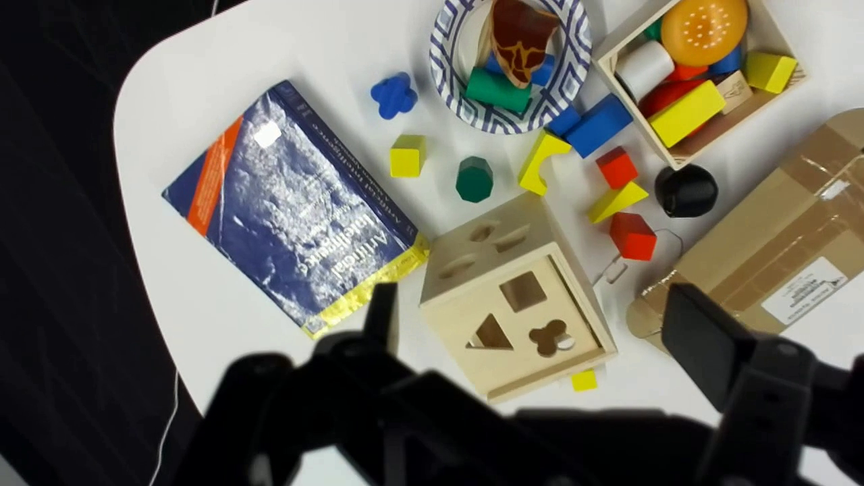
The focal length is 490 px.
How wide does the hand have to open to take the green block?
I'd put it at 0.039 m.
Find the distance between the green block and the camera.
Looks like 0.515 m.
